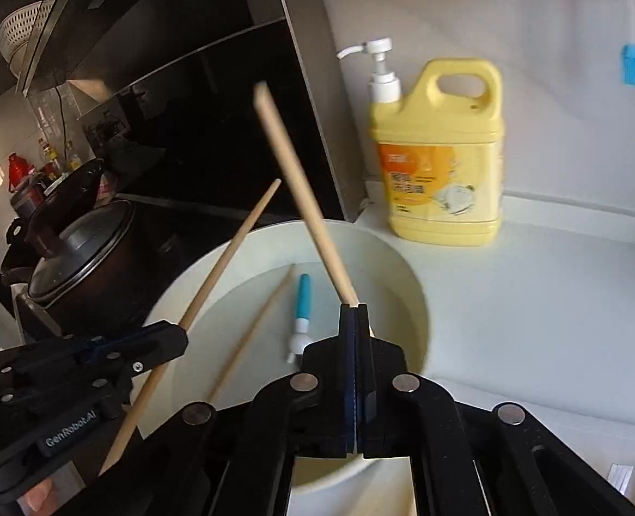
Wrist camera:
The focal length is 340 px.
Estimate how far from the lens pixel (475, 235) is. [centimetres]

35.5

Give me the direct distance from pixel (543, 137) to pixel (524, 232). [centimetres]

12.4

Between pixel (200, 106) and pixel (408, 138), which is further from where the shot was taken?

pixel (200, 106)

